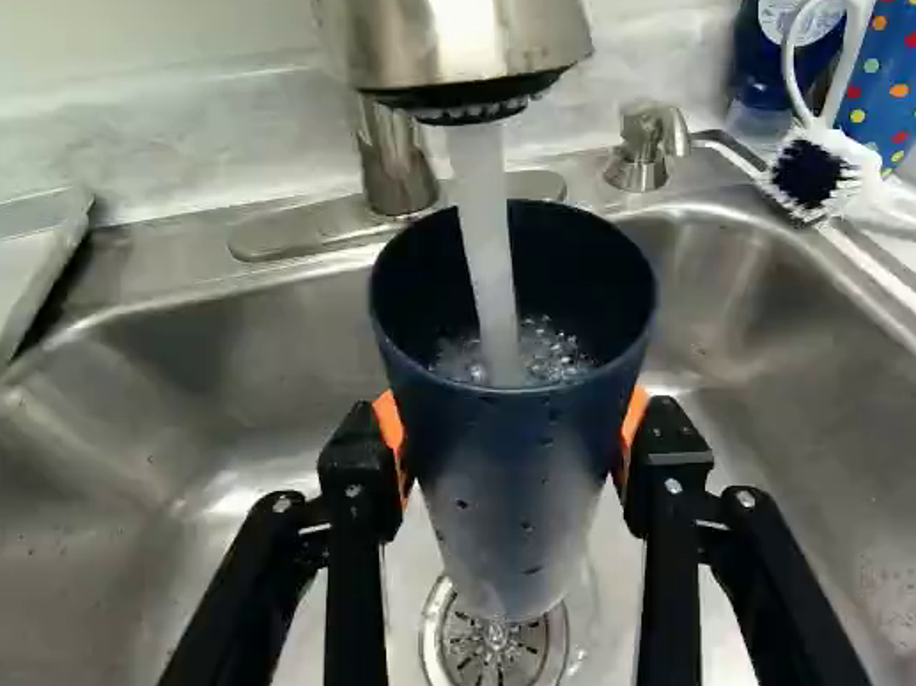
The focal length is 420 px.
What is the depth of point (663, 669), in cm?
8.1
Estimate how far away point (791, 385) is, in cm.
32.6
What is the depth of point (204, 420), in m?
0.342
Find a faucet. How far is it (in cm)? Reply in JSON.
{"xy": [447, 2], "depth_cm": 7.0}
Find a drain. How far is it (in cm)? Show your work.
Pixel: (482, 662)
Edge pixels: (423, 638), (562, 671)
Span in the image = √((562 - 423)² + (671 - 638)²) = 143 px
Actual span ≈ 10.7 cm
Distance = focal length · actual span / span in the image = 420 · 10.7 / 143 = 31.4 cm
